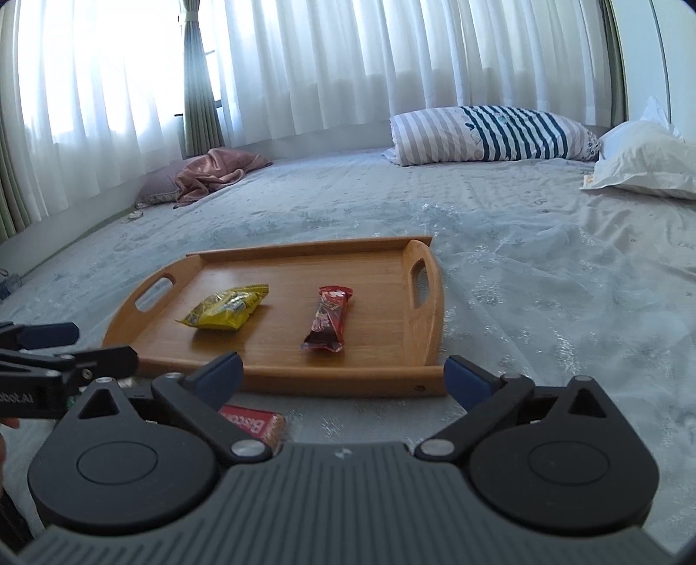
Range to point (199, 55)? about 1.330 m
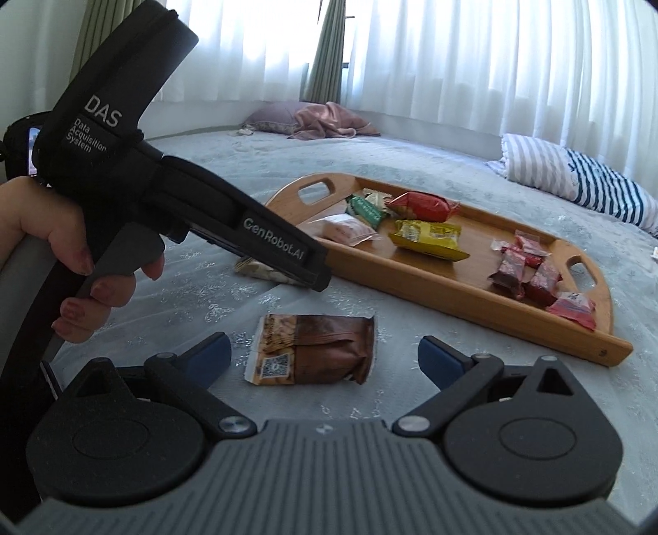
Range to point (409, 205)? about 0.337 m
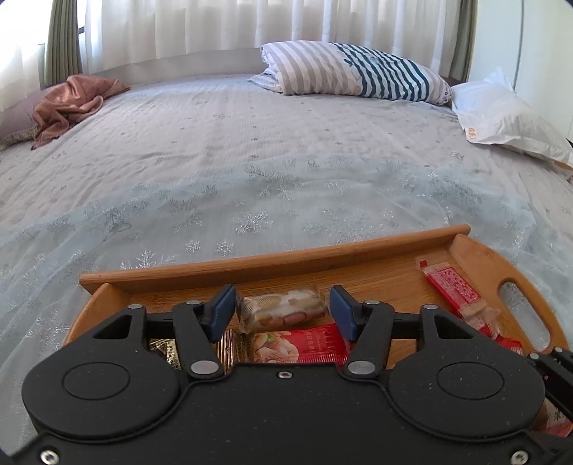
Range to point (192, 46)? about 1.050 m
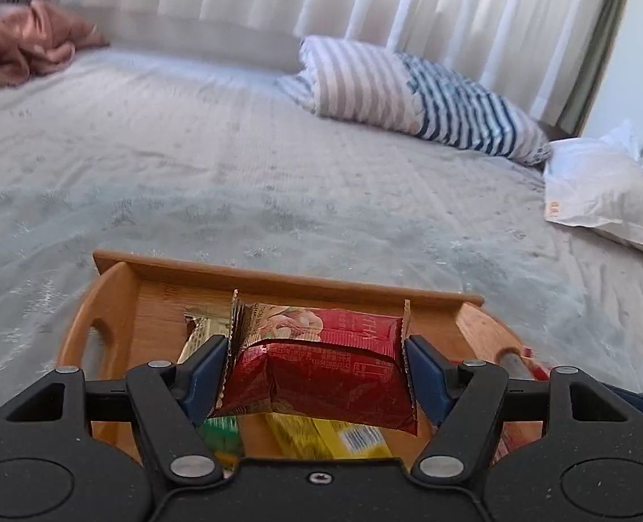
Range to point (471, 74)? about 1.509 m
